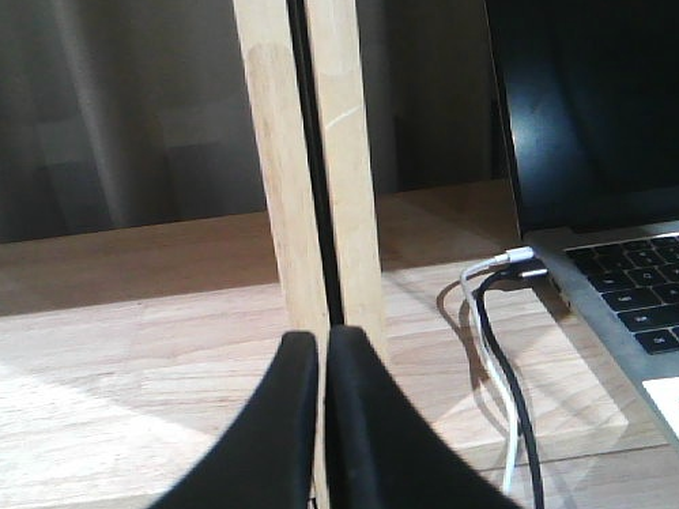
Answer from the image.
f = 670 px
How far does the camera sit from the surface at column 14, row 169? 63.5 cm
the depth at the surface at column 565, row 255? 44.5 cm
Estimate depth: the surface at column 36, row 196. 64.9 cm
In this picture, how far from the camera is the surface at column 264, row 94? 23.8 cm
